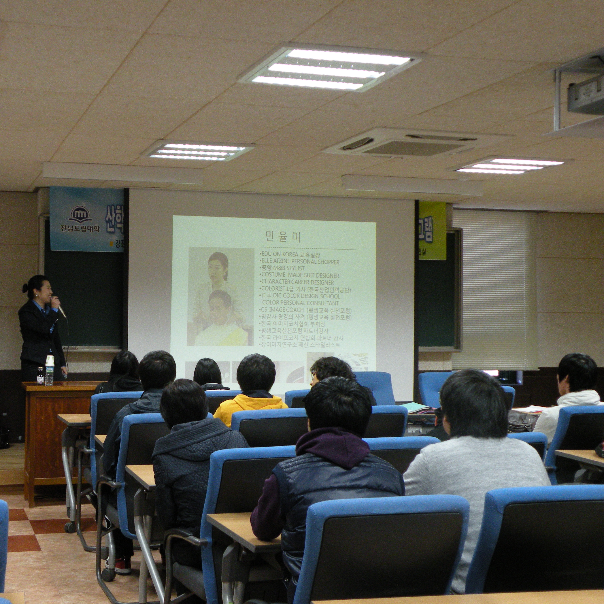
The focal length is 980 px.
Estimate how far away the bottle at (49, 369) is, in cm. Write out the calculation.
Edge pixels: (50, 354), (49, 385)
True size: about 23.9 cm
Size in pixels = sqrt((50 - 49)^2 + (385 - 354)^2) = 31 px
Distance = focal length * true size / size in pixels = 980 * 23.9 / 31 = 755.5 cm
